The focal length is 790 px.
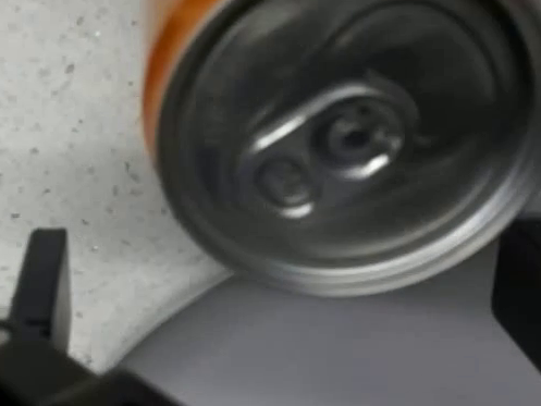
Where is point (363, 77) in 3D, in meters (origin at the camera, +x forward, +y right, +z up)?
(0.106, 0.012, 0.016)

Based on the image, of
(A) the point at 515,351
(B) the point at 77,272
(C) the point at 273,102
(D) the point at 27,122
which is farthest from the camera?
(A) the point at 515,351

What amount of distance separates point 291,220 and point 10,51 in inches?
4.69

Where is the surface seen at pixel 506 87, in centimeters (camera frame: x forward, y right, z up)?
(11.0, 3.0, 1.5)

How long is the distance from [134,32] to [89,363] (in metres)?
0.120

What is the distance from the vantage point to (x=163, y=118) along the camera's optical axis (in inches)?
4.09

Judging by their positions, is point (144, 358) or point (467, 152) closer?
point (467, 152)

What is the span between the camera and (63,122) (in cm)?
21.5

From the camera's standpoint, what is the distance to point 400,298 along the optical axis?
262 millimetres

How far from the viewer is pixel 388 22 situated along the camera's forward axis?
102 millimetres

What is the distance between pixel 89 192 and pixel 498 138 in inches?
5.58

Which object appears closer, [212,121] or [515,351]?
[212,121]

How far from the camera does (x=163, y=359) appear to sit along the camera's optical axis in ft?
0.857

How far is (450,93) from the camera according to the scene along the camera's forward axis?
0.109 metres

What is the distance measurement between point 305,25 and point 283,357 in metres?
0.186

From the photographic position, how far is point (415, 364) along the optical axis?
10.94 inches

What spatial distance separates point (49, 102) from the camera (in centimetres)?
21.1

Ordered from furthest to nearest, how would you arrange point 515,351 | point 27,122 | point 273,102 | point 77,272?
point 515,351 → point 77,272 → point 27,122 → point 273,102

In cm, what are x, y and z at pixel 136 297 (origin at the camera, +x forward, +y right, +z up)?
(25.3, -4.3, -3.0)

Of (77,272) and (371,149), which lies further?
(77,272)

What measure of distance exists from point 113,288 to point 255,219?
0.145 metres

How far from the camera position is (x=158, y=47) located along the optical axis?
0.105 metres

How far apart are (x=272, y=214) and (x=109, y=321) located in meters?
0.156
